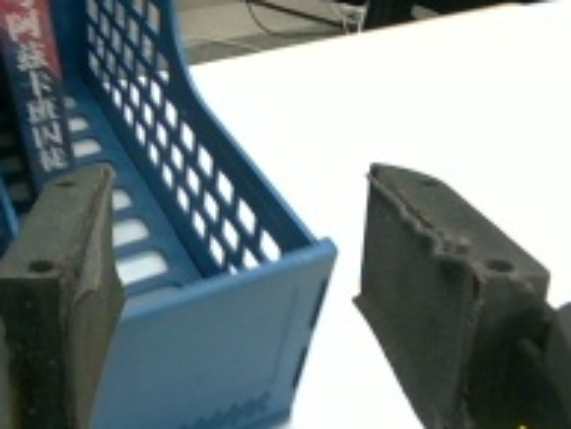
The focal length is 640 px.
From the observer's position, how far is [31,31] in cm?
17.3

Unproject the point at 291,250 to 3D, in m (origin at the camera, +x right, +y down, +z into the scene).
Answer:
(0.001, 0.011, 0.213)

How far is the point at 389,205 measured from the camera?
3.84 inches

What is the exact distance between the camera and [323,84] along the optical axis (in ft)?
1.447

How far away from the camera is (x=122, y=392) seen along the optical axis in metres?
0.184

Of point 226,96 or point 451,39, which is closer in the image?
point 226,96

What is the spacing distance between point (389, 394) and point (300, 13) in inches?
69.14

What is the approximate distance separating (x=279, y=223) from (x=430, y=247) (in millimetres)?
130

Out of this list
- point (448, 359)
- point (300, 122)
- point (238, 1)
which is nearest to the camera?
point (448, 359)

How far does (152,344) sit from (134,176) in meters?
0.177

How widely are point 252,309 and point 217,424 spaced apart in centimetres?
6.0

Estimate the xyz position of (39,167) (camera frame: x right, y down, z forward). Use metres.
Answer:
(-0.082, -0.016, 0.204)

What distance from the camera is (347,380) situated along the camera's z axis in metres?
0.274

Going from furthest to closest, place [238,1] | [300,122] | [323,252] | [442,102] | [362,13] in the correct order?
[238,1] > [362,13] > [442,102] > [300,122] > [323,252]

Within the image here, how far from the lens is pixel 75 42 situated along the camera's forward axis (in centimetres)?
37.1

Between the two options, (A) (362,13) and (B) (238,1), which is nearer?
(A) (362,13)

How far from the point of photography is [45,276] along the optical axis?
70 millimetres

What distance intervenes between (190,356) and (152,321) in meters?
0.027

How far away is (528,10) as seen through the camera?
23.05 inches

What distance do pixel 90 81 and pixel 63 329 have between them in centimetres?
33.4

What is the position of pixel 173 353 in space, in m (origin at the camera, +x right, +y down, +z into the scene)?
(-0.033, 0.040, 0.183)

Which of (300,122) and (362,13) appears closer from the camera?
(300,122)

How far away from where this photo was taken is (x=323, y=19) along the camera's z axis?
6.199 feet
